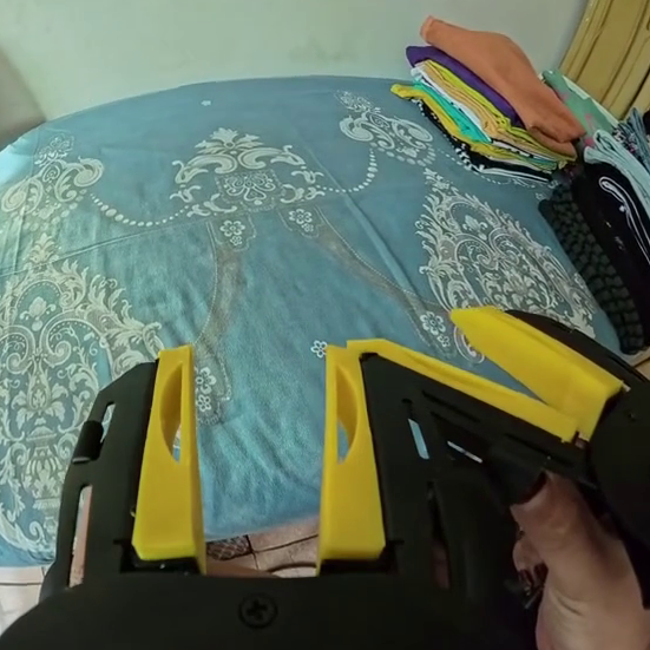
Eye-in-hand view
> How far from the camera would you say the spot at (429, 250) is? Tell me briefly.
From where the picture was taken, the spot at (429, 250) is about 0.635 meters away.
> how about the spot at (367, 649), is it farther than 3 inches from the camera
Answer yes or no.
No
